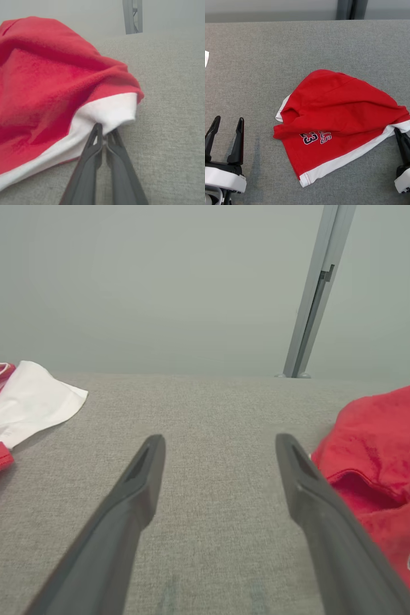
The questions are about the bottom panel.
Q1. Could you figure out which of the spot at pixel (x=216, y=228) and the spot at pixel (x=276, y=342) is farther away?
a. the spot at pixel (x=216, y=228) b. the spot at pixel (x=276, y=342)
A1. b

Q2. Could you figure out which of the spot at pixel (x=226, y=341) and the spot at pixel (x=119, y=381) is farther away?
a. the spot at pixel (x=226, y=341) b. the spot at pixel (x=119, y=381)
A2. a

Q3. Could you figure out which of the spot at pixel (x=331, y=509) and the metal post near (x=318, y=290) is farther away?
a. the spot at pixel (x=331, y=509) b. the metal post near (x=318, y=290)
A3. b

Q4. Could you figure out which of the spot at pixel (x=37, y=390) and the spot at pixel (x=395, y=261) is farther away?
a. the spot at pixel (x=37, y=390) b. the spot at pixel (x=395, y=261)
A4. b

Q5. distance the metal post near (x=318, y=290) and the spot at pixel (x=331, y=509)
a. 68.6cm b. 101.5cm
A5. a

